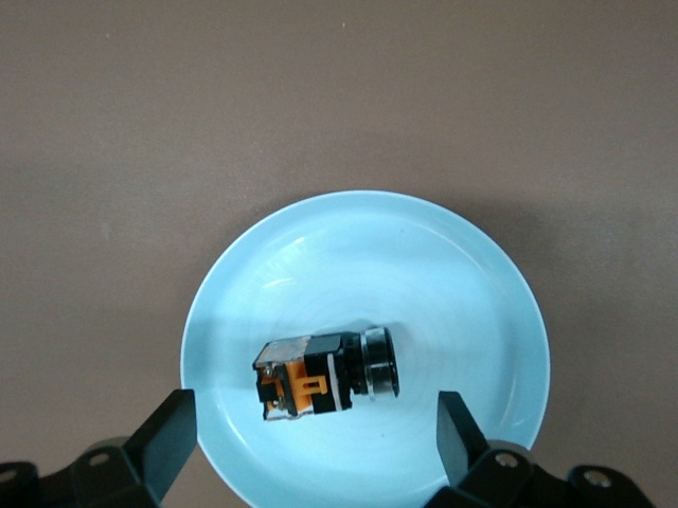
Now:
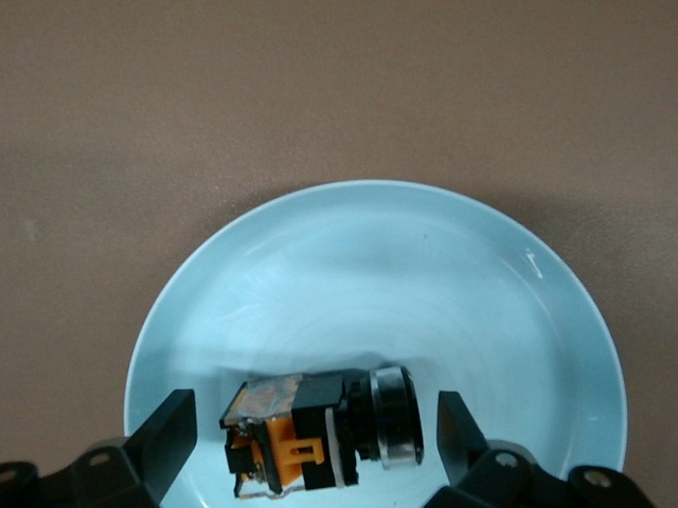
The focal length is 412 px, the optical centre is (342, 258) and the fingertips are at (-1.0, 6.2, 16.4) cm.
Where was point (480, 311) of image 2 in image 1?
[444, 288]
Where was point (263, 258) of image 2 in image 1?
[280, 249]
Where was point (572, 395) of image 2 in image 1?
[514, 351]
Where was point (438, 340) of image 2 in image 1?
[413, 310]
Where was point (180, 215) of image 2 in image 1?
[217, 217]
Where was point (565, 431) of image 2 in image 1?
[509, 377]
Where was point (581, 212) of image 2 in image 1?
[519, 211]
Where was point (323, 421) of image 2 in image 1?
[326, 363]
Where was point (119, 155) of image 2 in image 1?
[170, 172]
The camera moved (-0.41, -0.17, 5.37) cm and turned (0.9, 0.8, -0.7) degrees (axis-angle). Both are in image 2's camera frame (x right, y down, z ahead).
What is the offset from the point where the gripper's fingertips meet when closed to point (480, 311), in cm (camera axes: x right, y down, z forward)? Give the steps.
Match in image 1: (444, 288)
Lens distortion: small
Corrected for the turn = (444, 288) rotated by (-0.9, -0.8, 0.7) degrees = (438, 296)
Disparity in x = 438 - 480 = -42 px
Pixels from centre = 438 - 342 = 96 px
Depth = (focal length * move right - pixels from centre * move ahead) / disparity = (412 * (-0.41) - 96 * 5.37) / (-42) = (-168.92 - 515.52) / (-42) = -684.44 / (-42) = 16.3 cm
Right of the camera = (x - centre x) * depth / focal length = (480 - 342) * 16.3 / 412 = 5.5 cm
Down from the camera = (y - centre y) * depth / focal length = (311 - 258) * 16.3 / 412 = 2.1 cm
From the fingertips = (right, down, depth) - fingertips = (5.5, 2.1, 16.3) - (-1.0, 6.2, 16.4) = (6.5, -4.1, -0.1) cm
Between the fingers? no
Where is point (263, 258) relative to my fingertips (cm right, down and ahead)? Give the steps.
Match in image 1: (280, 249)
Lens distortion: small, but the shift is too small to rely on once the turn is undone
Depth by eye ~ 15.8 cm
Right of the camera = (x - centre x) * depth / focal length = (263 - 342) * 15.8 / 412 = -3.0 cm
Down from the camera = (y - centre y) * depth / focal length = (258 - 258) * 15.8 / 412 = 0.0 cm
From the fingertips = (right, down, depth) - fingertips = (-3.0, 0.0, 15.8) - (-1.0, 6.2, 16.4) = (-2.0, -6.2, -0.6) cm
Between the fingers? no
